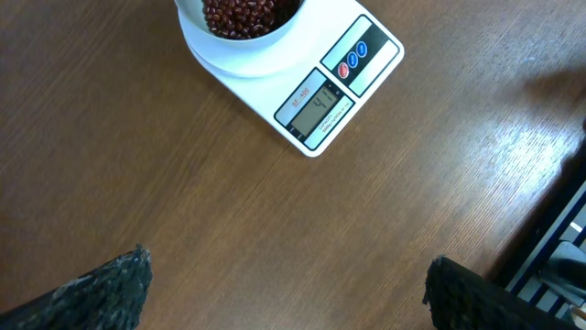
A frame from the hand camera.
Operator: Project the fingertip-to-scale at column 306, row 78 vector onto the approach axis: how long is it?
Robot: 24 centimeters
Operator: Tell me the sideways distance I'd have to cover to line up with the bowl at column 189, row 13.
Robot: 9 centimeters to the left
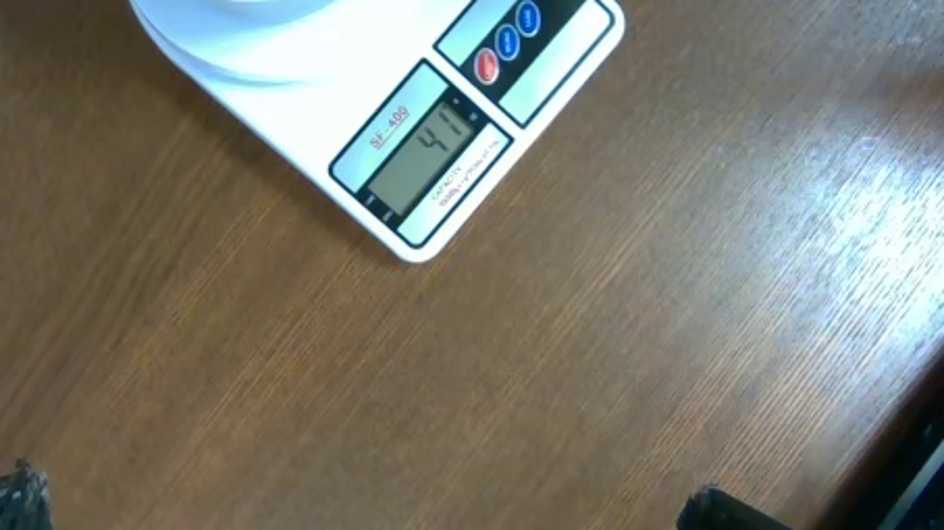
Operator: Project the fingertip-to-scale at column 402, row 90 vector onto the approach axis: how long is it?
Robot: 24 centimeters
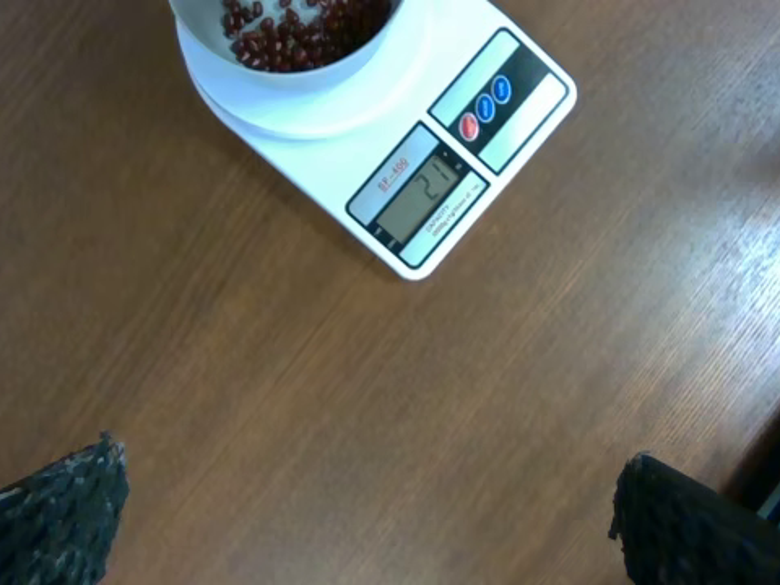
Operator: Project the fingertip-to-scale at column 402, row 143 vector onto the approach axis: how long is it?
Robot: 24 centimeters
